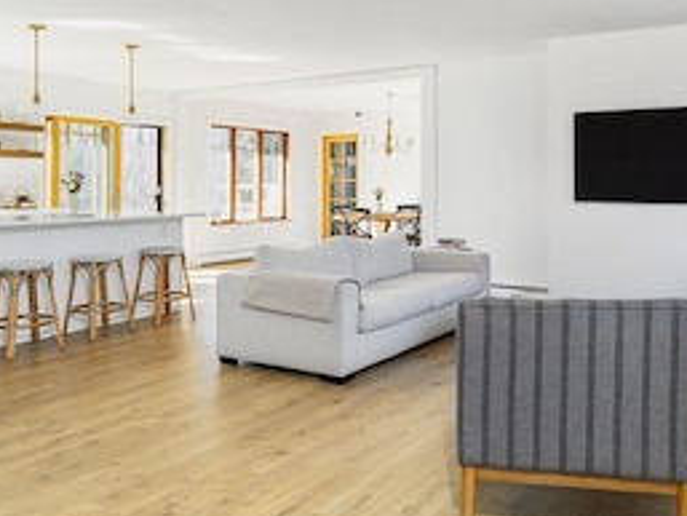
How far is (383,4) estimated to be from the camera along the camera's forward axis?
5.02 meters

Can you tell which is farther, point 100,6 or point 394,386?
point 100,6

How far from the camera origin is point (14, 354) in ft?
17.5

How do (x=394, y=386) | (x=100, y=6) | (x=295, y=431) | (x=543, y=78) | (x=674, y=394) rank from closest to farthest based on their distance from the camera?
(x=674, y=394), (x=295, y=431), (x=394, y=386), (x=100, y=6), (x=543, y=78)

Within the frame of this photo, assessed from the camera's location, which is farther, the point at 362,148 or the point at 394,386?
the point at 362,148

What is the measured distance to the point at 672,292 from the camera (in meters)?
5.76

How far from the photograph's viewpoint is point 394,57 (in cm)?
719

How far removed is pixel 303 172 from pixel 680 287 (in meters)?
7.56

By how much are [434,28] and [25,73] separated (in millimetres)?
5017

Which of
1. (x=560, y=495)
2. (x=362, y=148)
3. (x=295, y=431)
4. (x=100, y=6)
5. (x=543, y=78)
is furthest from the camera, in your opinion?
(x=362, y=148)

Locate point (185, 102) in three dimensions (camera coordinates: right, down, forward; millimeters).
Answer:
(-2146, -2176, 9954)

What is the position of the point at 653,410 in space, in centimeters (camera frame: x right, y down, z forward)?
(99, 48, 224)

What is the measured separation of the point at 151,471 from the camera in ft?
10.4

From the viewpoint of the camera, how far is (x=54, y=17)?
5635 millimetres

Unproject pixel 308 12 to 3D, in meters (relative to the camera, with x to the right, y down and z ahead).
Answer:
(-0.25, -1.87, 5.30)

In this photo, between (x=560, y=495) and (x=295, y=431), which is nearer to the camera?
(x=560, y=495)

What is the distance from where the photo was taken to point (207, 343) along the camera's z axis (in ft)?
18.6

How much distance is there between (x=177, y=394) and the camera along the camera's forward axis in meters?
4.31

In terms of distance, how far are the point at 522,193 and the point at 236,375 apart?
3.84 m

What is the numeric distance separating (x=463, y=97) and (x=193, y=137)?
4285mm

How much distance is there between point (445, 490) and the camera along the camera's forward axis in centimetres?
290

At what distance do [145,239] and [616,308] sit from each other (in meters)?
5.20

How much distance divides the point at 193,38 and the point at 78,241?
2.02 meters
